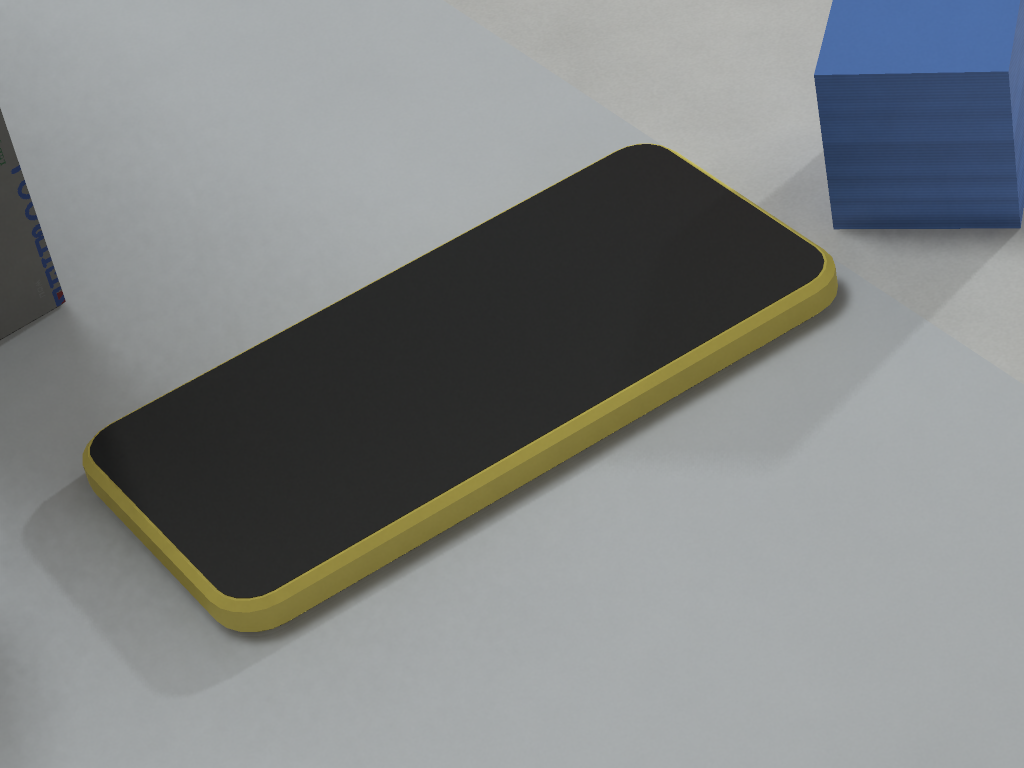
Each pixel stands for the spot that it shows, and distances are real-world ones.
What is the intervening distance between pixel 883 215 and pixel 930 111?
28mm

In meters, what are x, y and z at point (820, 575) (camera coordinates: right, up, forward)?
(0.055, -0.034, 0.518)

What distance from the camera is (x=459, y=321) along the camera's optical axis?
58.0 centimetres

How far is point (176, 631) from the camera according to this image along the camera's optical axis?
536mm

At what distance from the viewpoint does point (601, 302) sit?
0.58m

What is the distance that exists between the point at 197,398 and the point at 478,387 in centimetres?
5.7

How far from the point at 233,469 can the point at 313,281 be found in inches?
2.73

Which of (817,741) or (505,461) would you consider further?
(505,461)

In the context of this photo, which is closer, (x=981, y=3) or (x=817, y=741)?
(x=817, y=741)

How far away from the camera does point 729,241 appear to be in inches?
23.03

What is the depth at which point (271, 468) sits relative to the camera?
1.818 ft

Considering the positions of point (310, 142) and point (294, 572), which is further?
point (310, 142)

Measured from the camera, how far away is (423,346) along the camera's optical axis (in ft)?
1.89

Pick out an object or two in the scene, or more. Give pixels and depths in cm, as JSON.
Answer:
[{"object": "phone", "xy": [452, 382], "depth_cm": 56.5}]

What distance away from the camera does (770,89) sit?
0.64m

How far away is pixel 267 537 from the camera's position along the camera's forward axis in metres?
0.54

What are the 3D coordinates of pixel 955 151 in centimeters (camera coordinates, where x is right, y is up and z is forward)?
(8.8, 4.6, 57.7)

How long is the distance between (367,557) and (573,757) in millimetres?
63
